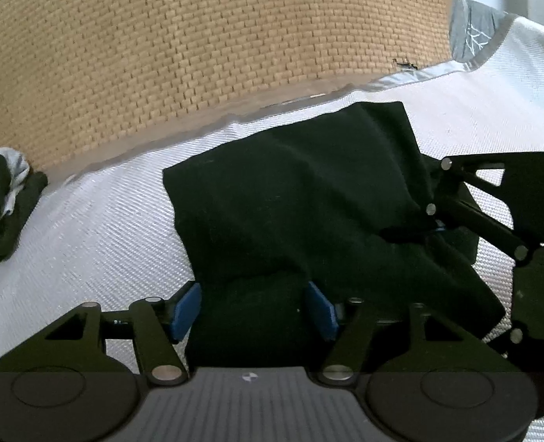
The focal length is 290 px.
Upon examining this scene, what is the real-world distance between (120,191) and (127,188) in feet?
0.038

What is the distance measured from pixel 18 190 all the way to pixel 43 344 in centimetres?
46.0

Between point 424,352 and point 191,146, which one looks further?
point 191,146

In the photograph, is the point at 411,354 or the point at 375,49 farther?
the point at 375,49

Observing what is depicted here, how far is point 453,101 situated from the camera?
0.374m

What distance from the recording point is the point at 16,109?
0.328 metres

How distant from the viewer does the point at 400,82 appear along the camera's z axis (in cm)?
41.1

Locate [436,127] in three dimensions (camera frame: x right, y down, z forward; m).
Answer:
(0.226, -0.128, 0.344)

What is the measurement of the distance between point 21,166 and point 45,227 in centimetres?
12.1

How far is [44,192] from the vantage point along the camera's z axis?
39.6 centimetres

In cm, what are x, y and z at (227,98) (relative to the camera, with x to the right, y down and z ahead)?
(-6.2, -17.4, 39.0)

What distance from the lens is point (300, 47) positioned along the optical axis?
14.38 inches

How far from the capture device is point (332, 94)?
1.318 feet

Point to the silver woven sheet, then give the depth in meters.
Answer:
[102,230], 0.310 meters

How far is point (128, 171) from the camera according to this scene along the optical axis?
15.01 inches

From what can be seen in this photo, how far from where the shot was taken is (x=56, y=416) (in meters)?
0.037

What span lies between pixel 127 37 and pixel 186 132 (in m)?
0.172

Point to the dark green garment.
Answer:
(297, 191)

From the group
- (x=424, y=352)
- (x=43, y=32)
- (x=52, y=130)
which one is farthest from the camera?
(x=52, y=130)

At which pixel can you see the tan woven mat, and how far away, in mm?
(180,54), 343 mm
